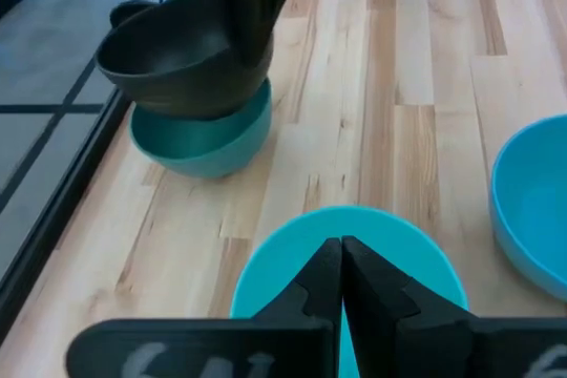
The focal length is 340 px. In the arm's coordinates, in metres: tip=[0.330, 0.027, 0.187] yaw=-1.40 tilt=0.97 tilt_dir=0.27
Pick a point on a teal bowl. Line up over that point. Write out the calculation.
Teal bowl: pixel (204, 142)
Spot straight below the gripper: (357, 356)
Offset right in the image ≈ -0.153 m
Offset up in the image ≈ 0.222 m
Image right, in the arm's axes = (cos(yaw), sin(yaw)) = (cos(-1.40), sin(-1.40)) = (0.170, -0.985)
Image up, in the arm's axes = (-sin(yaw), cos(yaw)) = (0.985, 0.170)
Move = offset right × image right + offset up × image up = -0.153 × (0.170, -0.985) + 0.222 × (0.985, 0.170) = (0.193, 0.188) m
Goal = tip + move = (0.330, 0.027) + (0.193, 0.188) = (0.523, 0.215) m
Distance to move = √(0.193² + 0.188²) = 0.269 m
Already lined up (within 0.02 m)? 0.269 ≥ 0.02, so no
